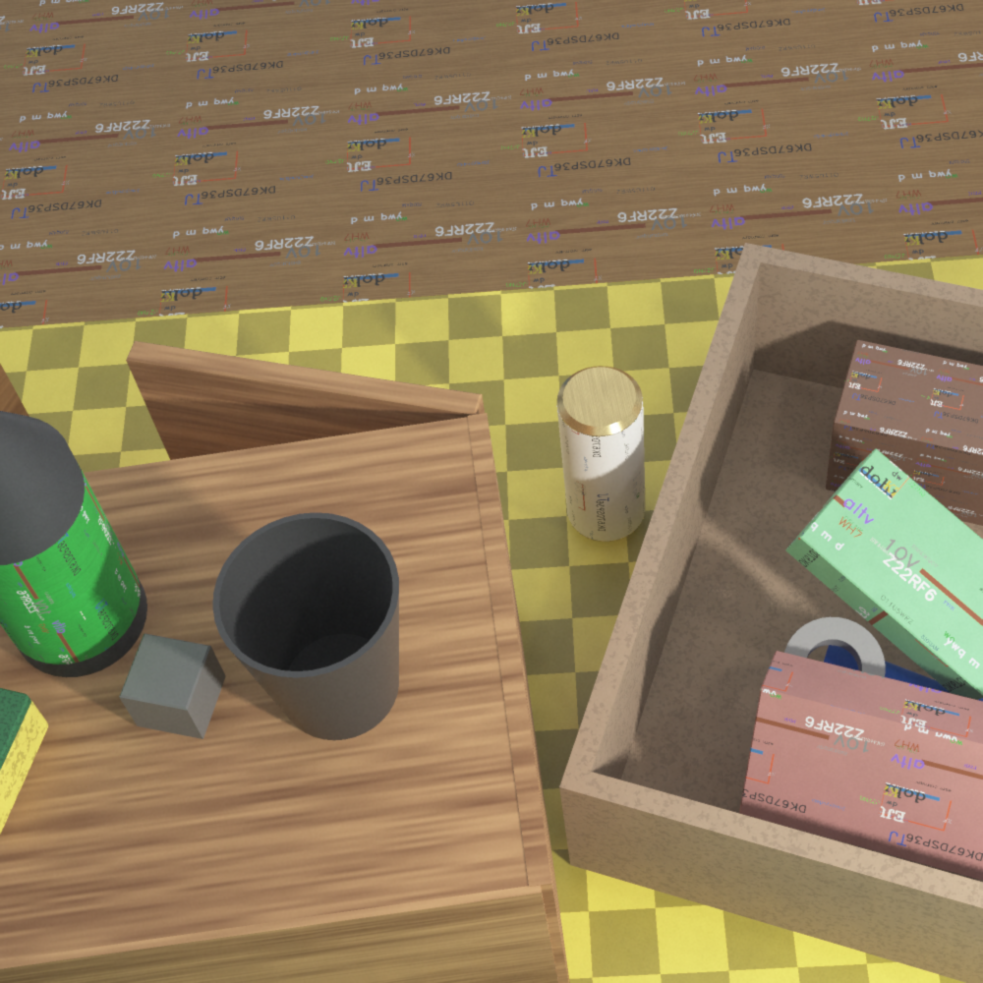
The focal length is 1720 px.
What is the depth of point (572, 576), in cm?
114.4
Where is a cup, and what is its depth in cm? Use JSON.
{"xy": [316, 620], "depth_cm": 85.2}
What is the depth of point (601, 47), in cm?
236.5
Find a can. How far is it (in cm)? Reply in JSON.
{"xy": [603, 452], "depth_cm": 106.1}
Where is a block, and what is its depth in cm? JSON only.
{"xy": [173, 685], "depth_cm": 82.1}
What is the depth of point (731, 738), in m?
1.068
